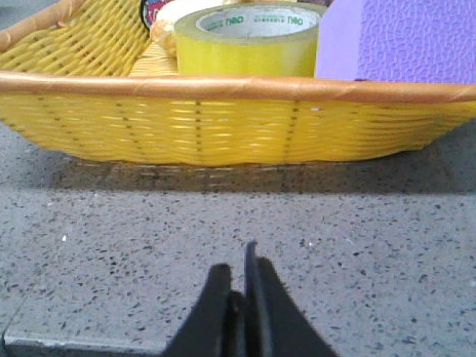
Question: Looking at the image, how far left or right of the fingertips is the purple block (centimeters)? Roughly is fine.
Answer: right: 7 cm

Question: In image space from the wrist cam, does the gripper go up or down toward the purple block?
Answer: up

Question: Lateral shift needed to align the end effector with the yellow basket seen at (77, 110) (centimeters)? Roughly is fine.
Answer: left: 8 cm

